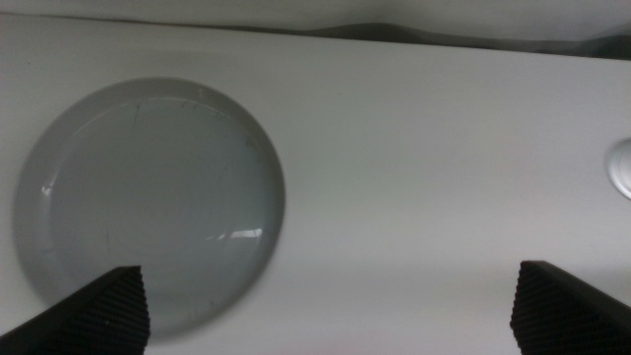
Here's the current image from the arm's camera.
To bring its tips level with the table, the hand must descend 0.205 m.
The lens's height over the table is 0.327 m.
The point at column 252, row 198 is 0.000 m above the table.
